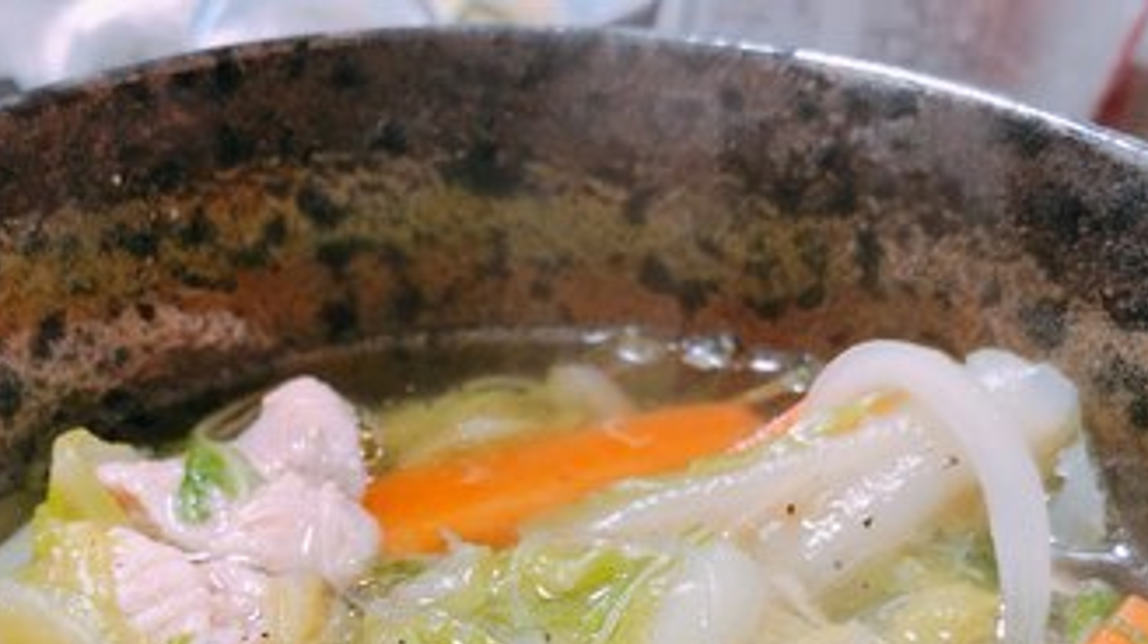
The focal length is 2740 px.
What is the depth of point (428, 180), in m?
0.290
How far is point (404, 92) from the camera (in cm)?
28.3
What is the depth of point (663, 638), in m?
0.234
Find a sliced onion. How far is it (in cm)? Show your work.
Position in the image: (981, 453)
Endpoints: (880, 341), (1044, 638)
Apparent size = sqrt((1044 - 880)**2 + (638 - 341)**2) = 339 px
True size ~ 3.2 cm
Depth = focal length * true size / apparent size = 2740 * 3.2 / 339 = 25.9 cm
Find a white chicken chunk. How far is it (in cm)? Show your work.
Position in the image: (281, 498)
Endpoints: (120, 502), (365, 484)
Apparent size = sqrt((365 - 120)**2 + (502 - 484)**2) = 246 px
True size ~ 2.3 cm
Depth = focal length * true size / apparent size = 2740 * 2.3 / 246 = 25.6 cm
